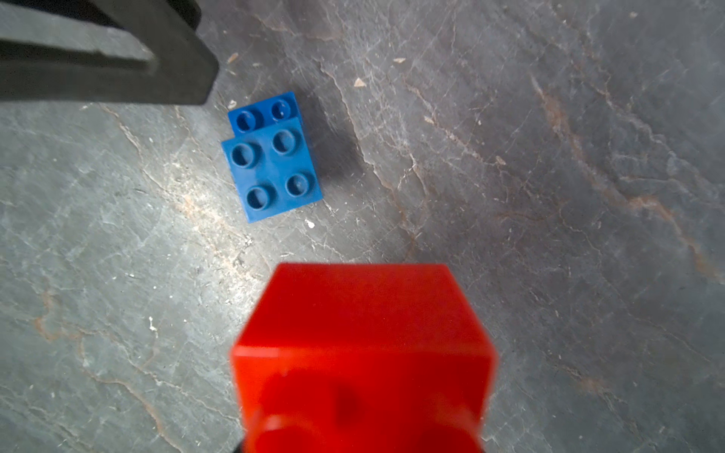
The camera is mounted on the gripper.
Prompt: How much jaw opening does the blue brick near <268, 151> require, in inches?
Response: About 1.3 inches

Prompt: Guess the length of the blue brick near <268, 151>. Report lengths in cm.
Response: About 4.6 centimeters

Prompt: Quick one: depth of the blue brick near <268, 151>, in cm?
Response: About 10.4 centimeters

